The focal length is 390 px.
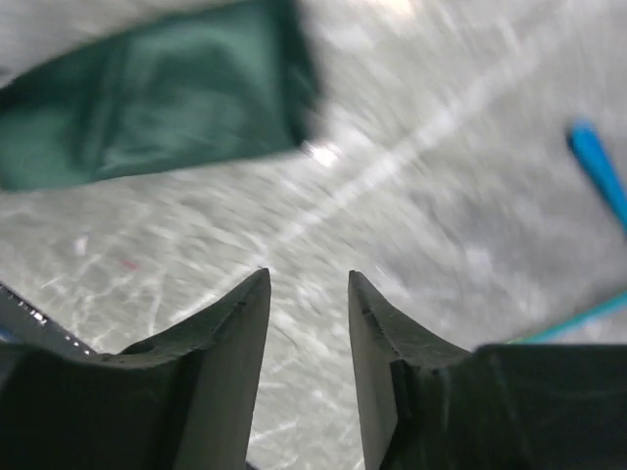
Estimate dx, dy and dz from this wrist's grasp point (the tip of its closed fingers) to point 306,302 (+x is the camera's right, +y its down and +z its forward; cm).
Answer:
(-0.5, 2.8, 11.3)

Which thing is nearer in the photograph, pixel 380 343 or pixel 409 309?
pixel 380 343

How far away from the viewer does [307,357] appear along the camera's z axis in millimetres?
281

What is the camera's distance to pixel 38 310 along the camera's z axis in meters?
0.382

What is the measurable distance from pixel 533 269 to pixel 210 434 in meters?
0.187

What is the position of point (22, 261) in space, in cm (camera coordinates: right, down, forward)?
(-28.2, 2.7, 36.0)

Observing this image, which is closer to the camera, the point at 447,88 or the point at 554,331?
the point at 447,88

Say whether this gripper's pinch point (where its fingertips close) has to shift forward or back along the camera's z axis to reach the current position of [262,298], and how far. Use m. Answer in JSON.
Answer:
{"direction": "back", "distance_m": 0.021}

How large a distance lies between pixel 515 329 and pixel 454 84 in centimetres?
13.9

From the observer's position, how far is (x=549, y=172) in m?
0.183

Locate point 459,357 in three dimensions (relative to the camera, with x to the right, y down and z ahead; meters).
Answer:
(0.024, 0.022, 0.066)

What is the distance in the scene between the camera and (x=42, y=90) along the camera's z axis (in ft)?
0.792

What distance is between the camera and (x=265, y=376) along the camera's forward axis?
0.304 meters

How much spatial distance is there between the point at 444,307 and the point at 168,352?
0.188m

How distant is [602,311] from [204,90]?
23.8 centimetres

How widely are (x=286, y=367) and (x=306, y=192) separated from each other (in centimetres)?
14.2

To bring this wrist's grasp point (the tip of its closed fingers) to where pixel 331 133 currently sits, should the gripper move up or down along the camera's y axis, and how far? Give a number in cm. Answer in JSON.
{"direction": "up", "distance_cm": 7.3}

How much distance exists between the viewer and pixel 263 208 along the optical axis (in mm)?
245

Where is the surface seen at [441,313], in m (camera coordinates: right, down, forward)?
(0.072, 0.048, 0.231)

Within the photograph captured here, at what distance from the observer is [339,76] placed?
0.199m

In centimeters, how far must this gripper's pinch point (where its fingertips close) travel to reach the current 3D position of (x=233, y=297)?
4.2

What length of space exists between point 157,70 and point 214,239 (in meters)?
0.112

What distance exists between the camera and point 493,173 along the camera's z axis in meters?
0.192

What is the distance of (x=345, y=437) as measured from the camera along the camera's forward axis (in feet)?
0.983

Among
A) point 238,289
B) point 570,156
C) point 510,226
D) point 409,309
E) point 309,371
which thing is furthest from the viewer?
point 309,371

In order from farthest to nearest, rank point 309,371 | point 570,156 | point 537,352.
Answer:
point 309,371
point 570,156
point 537,352
